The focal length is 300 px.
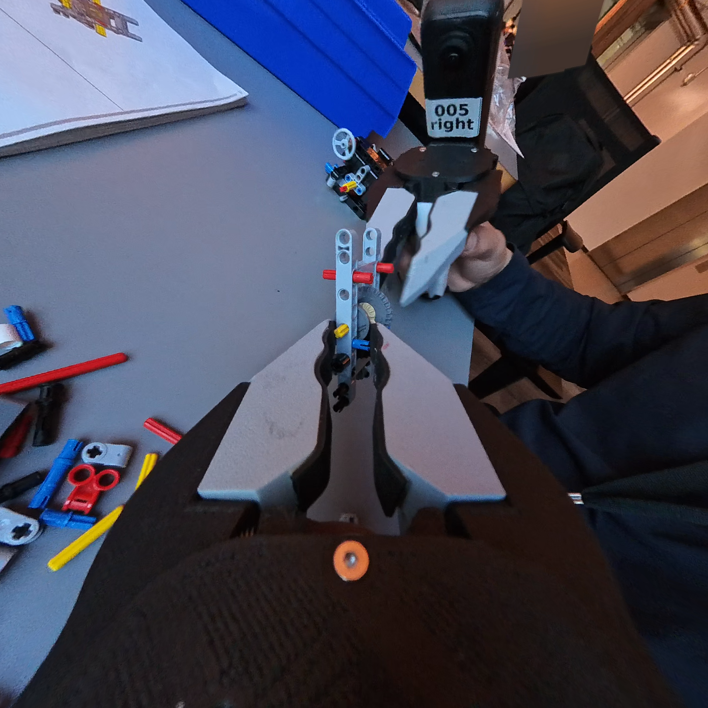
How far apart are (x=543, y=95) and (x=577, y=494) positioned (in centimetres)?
142.3

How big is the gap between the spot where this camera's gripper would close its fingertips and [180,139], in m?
0.204

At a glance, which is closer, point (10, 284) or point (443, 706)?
point (443, 706)

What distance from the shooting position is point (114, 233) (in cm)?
16.3

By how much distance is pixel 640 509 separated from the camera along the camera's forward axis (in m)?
0.202

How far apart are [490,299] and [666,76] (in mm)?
7384

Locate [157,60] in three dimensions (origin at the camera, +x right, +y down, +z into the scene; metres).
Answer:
(-0.156, -0.233, 0.235)

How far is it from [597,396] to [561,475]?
0.307ft

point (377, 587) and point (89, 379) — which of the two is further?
point (89, 379)

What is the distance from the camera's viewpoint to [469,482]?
66mm

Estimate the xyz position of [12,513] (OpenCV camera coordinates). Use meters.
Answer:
(-0.113, 0.053, 0.098)

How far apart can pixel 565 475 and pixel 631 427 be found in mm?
67

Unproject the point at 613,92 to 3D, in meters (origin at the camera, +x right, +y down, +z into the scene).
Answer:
(0.901, -0.909, 1.030)

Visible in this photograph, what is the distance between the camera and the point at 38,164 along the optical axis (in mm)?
157

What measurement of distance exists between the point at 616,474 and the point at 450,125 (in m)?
0.300

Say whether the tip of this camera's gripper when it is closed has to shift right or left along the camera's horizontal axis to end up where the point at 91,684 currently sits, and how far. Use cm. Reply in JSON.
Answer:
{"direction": "left", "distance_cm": 3.4}

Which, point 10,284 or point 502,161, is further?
point 502,161

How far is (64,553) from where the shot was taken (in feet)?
0.338

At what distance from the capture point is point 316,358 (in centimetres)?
10.6

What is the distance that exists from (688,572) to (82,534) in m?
0.316

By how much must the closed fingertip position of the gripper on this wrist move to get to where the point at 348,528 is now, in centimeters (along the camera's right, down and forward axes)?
(-0.3, 11.1, 1.0)

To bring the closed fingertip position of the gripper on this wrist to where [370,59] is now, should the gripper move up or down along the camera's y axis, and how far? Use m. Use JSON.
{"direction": "up", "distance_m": 0.298}

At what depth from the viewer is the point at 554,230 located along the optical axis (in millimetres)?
2648

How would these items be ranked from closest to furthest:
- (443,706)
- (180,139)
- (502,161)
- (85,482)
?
(443,706), (85,482), (180,139), (502,161)

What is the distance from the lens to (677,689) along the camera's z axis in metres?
0.155

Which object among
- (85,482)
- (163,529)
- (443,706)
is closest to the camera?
(443,706)

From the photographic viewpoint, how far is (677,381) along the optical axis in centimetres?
24.1
